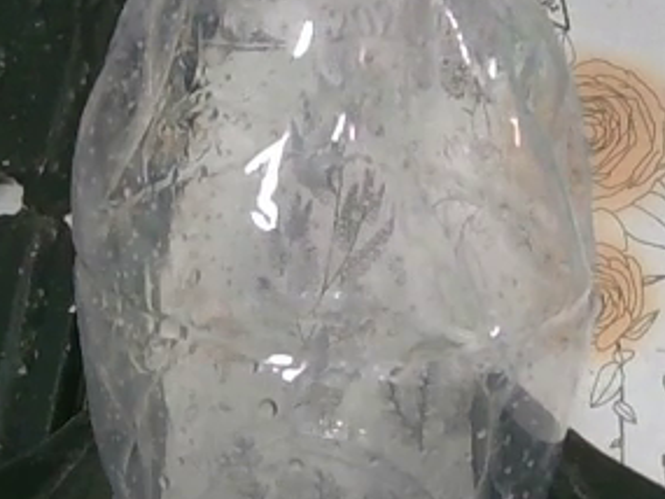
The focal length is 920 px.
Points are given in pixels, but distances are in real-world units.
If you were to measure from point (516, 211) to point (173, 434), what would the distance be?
3.9 cm

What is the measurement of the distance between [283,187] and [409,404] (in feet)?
0.07

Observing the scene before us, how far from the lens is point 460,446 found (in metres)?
0.09

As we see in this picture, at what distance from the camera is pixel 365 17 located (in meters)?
0.08

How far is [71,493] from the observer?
9.6 centimetres

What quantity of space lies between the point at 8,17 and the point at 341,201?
0.768 ft

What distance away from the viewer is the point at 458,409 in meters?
0.08

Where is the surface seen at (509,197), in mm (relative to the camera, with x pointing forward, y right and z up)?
(84, 16, 5)

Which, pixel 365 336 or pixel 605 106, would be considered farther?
pixel 605 106

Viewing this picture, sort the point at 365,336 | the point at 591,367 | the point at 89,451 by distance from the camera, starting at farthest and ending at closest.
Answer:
the point at 591,367 → the point at 89,451 → the point at 365,336

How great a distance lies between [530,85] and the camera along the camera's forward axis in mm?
87

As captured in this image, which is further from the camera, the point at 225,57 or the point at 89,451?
the point at 89,451

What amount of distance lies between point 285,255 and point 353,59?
0.061 ft

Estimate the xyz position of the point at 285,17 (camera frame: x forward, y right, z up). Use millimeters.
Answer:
(84, -4, 21)

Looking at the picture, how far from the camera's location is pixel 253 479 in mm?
86

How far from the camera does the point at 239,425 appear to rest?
85 mm

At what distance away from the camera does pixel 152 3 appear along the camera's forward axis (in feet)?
0.30

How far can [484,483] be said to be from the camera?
8.9cm

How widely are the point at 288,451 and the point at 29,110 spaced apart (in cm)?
21.7

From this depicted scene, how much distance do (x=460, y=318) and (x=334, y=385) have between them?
0.01m

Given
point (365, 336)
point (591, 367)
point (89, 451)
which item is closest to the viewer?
point (365, 336)

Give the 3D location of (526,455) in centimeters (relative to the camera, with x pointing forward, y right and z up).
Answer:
(9.3, 2.0, -2.1)

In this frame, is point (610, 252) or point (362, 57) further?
point (610, 252)
